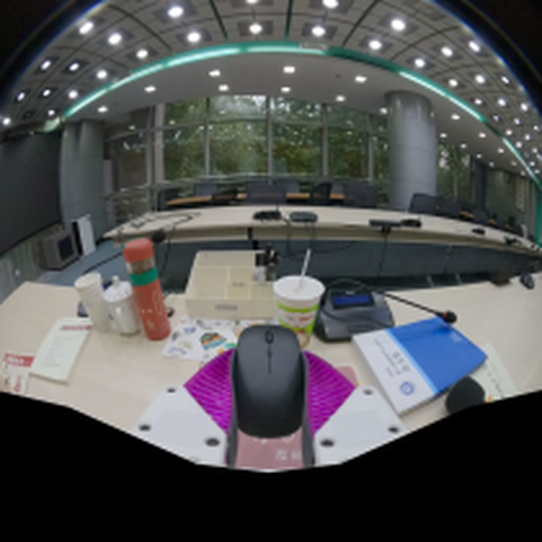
1. So how far is pixel x=202, y=86 from pixel x=264, y=130 in m? No need to be exact.
1.8
2. pixel x=104, y=313 further than 0.29 m from cam
(Y/N)
Y
3. Depth to pixel x=334, y=125, please. In m, please. No need to be exact.
4.4
